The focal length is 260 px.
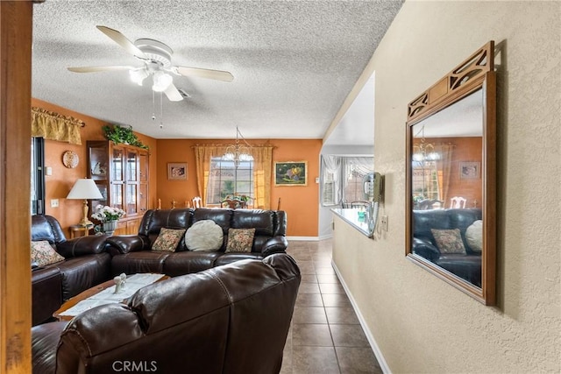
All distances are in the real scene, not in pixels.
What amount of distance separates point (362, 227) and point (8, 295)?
8.30 ft

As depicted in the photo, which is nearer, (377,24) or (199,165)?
(377,24)

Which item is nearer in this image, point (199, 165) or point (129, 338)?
point (129, 338)

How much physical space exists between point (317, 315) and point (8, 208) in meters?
2.69

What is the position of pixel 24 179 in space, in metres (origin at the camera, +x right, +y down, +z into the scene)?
(-0.51, -0.02, 0.52)

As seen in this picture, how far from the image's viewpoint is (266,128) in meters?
5.23

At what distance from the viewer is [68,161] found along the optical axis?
4.02m

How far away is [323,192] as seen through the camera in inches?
254

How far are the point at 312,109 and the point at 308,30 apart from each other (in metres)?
2.05

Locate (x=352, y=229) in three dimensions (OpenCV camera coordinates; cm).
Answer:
(83, 49, 300)

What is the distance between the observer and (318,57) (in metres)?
2.30

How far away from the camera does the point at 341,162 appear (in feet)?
21.9

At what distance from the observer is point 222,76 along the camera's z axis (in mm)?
2180

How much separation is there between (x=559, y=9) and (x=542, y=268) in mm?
660

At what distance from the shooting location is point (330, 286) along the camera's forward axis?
135 inches

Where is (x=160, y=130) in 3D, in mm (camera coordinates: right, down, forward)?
(-2580, -1210, 5629)

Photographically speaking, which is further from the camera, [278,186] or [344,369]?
[278,186]

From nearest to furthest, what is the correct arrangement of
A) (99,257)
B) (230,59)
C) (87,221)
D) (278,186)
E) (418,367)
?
1. (418,367)
2. (230,59)
3. (99,257)
4. (87,221)
5. (278,186)

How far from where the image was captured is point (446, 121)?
111 centimetres

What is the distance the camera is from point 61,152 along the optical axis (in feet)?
12.9

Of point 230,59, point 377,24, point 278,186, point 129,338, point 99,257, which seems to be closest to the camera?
point 129,338

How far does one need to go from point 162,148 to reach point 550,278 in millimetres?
7102

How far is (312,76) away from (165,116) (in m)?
2.81
